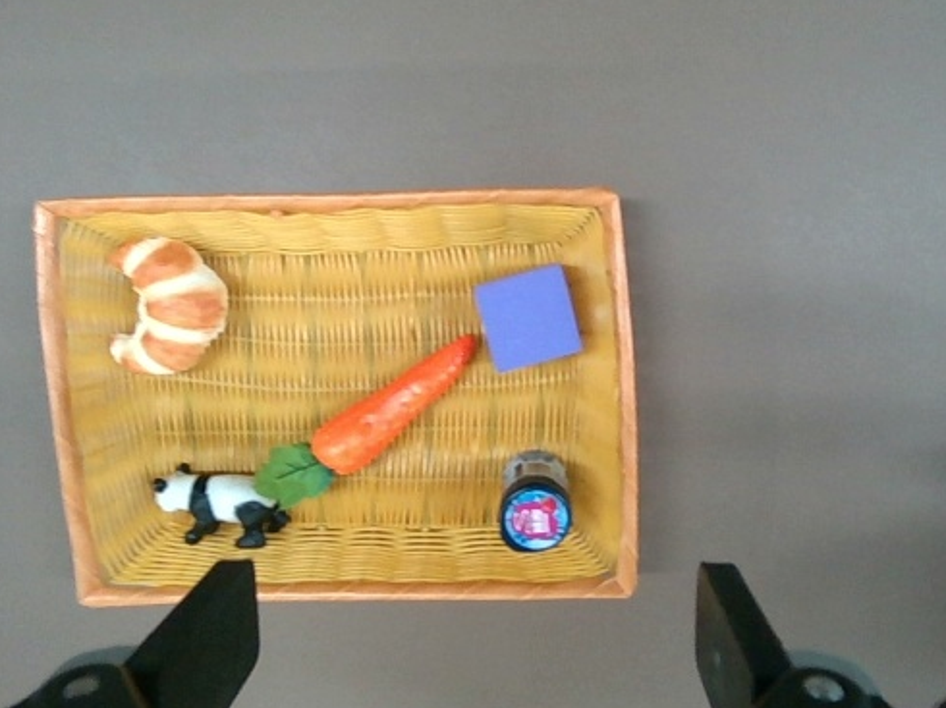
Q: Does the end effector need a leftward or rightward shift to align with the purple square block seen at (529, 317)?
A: Right.
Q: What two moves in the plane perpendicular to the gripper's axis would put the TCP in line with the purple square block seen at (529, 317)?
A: Right 1.4 centimetres / up 3.7 centimetres.
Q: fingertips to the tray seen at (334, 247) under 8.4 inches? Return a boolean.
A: False
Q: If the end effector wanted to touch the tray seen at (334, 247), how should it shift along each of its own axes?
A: Left 12.8 centimetres / up 8.4 centimetres / forward 38.9 centimetres.
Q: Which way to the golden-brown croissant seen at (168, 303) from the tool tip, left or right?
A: Left.
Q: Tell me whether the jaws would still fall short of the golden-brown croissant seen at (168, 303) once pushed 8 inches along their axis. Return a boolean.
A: True
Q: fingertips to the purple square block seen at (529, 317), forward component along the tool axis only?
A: 34.1 centimetres.
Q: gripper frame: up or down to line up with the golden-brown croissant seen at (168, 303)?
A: Up.
